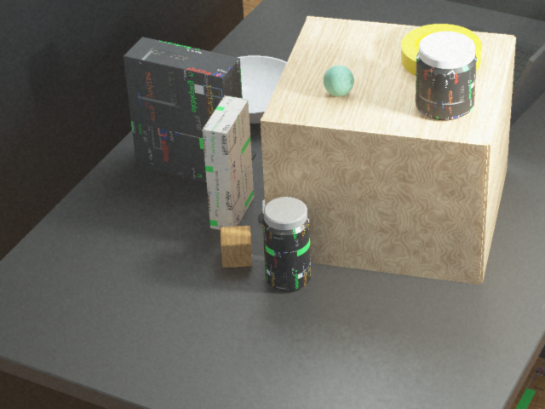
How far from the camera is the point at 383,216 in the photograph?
6.825 ft

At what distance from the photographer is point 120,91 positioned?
2651 mm

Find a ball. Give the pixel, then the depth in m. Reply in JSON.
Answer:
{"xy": [338, 80], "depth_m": 2.043}

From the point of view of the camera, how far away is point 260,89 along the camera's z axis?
99.21 inches

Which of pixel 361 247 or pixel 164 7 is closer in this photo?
pixel 361 247

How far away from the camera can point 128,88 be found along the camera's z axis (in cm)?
228.2

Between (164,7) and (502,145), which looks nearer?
(502,145)

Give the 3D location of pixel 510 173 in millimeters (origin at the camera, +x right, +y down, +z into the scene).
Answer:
(369, -48, 2316)

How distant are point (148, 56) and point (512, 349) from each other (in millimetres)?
699

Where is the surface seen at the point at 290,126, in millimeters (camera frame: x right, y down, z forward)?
(25, -106, 2026)

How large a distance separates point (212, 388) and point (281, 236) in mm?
233

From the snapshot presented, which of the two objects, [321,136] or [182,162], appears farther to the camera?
[182,162]

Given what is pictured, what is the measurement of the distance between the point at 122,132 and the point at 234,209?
54.5 centimetres

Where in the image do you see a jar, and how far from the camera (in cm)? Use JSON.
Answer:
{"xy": [445, 76], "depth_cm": 196.5}

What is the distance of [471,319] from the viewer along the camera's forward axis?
2.055 m

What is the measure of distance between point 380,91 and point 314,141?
4.95 inches

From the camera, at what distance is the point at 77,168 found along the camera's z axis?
258.4 cm

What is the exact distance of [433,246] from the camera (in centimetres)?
209.1

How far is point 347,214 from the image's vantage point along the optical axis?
2.093 m
